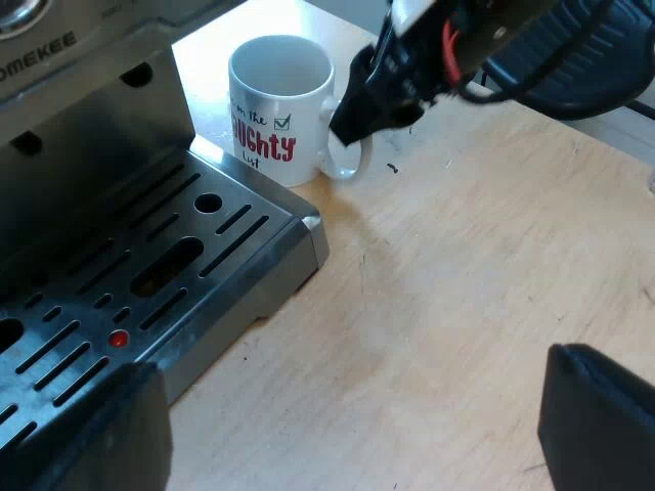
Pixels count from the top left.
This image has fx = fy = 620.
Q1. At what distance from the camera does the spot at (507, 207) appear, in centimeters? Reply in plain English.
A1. The z-distance from the camera to the spot at (507, 207) is 53.0 centimeters.

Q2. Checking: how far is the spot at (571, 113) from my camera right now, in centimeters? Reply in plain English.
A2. The depth of the spot at (571, 113) is 96.3 centimeters.

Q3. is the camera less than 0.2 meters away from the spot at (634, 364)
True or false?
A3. false

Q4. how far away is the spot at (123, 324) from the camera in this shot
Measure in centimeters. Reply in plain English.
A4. The distance from the camera to the spot at (123, 324) is 36.3 centimeters.

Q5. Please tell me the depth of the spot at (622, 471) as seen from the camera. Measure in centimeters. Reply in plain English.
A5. From where the picture was taken, the spot at (622, 471) is about 9.2 centimeters away.

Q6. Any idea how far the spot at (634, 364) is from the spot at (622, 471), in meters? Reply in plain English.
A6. The estimated distance from the spot at (622, 471) to the spot at (634, 364) is 0.391 meters.

